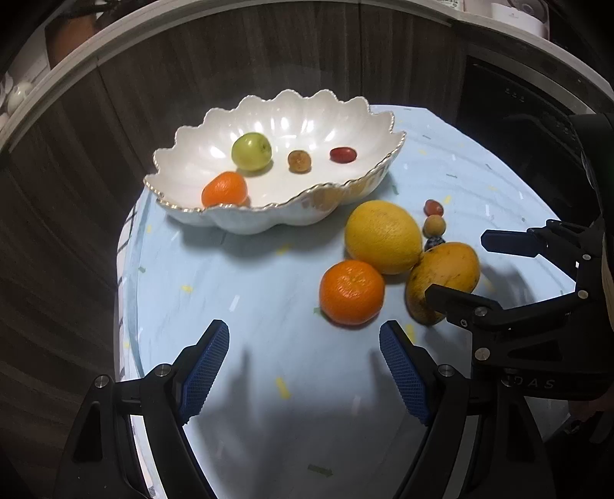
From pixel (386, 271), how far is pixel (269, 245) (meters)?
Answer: approx 0.104 m
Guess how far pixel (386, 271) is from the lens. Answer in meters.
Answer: I'd say 0.163 m.
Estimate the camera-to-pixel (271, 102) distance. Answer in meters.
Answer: Roughly 0.307 m.
